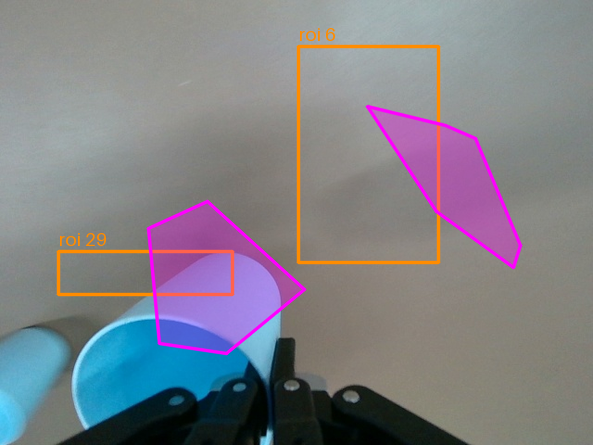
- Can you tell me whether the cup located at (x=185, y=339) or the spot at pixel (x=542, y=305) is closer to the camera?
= cup located at (x=185, y=339)
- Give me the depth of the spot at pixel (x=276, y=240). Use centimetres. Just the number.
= 32.6
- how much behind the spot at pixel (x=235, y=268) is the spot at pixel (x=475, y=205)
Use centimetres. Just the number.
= 13.8
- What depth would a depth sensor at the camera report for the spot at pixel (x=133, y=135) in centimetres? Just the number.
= 29.4
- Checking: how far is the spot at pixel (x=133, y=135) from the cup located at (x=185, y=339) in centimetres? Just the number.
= 18.0
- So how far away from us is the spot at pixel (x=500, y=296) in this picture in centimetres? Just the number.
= 34.3
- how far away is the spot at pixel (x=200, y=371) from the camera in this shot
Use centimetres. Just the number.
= 19.1
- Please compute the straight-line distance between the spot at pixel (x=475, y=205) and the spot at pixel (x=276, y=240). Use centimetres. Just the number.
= 17.7
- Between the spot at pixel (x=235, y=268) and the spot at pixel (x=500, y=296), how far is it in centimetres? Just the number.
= 28.6
